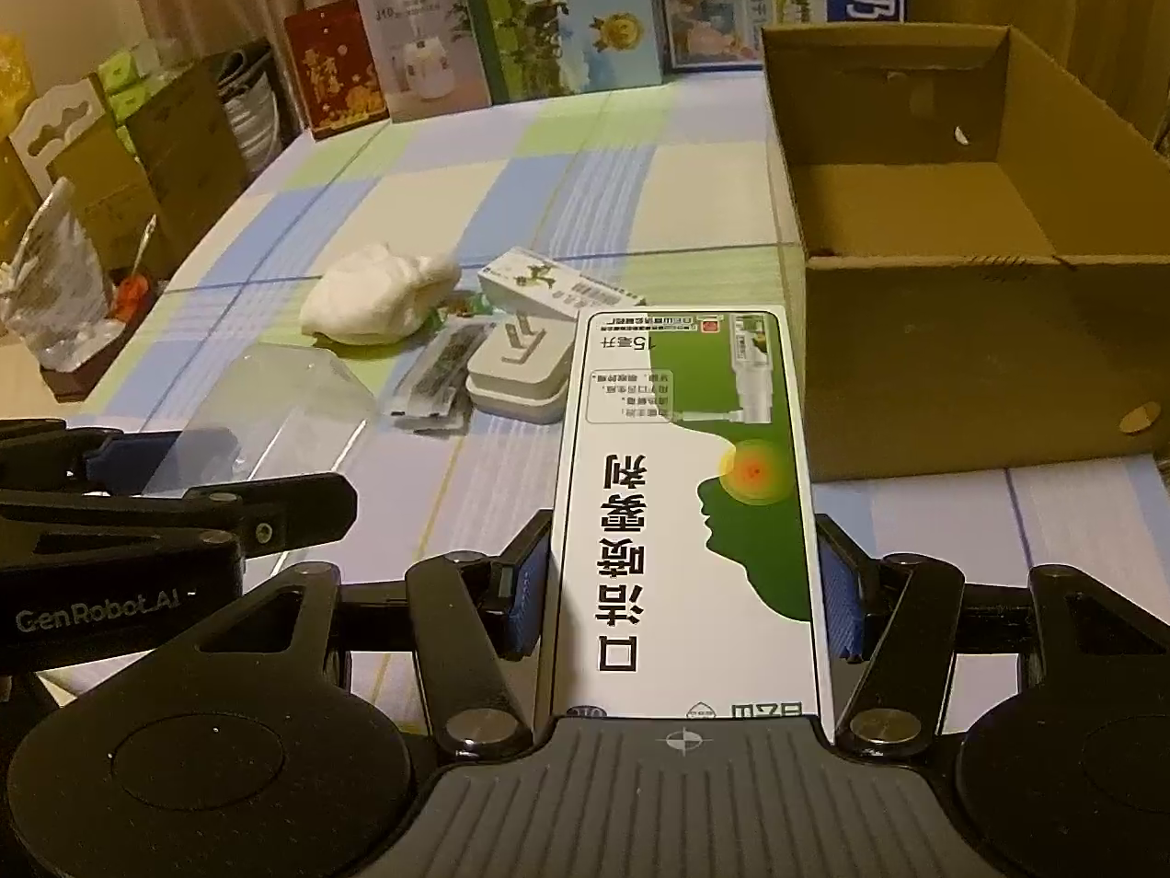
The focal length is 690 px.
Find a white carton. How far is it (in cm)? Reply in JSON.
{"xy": [686, 583], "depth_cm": 11.8}
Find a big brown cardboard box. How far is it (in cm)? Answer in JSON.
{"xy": [1024, 293], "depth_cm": 25.1}
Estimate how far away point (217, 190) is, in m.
1.27
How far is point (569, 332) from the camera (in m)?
0.40
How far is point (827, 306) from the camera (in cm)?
26.1
